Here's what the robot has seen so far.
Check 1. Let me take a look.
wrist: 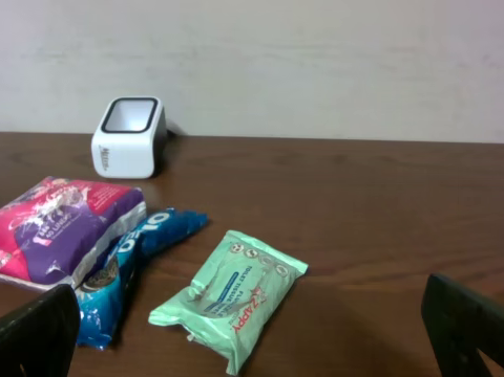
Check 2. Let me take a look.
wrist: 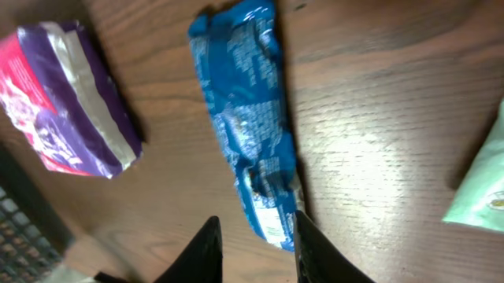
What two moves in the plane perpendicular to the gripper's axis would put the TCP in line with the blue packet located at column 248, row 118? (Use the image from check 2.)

left: 0.0 in, up: 0.7 in

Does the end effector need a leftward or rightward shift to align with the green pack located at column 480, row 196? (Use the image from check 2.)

right

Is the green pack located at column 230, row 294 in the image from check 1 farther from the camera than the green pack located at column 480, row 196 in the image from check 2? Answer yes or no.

yes

